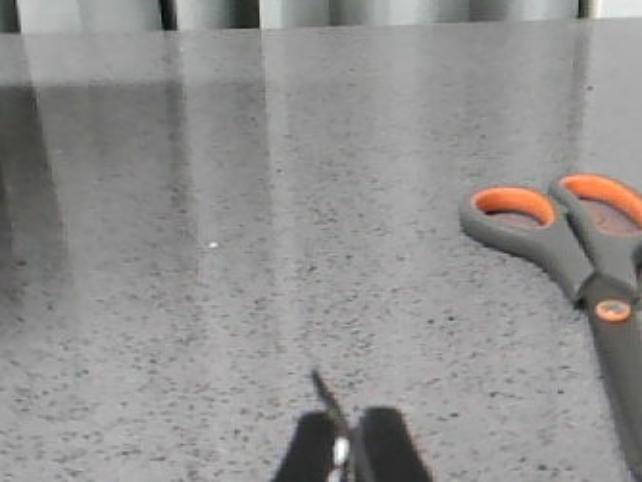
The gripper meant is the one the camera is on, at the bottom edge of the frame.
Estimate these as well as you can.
Question: How far must the jaws travel forward to reach the level of the scissors @ <598, 294> (inches)? Round it. Number only.
Answer: 7

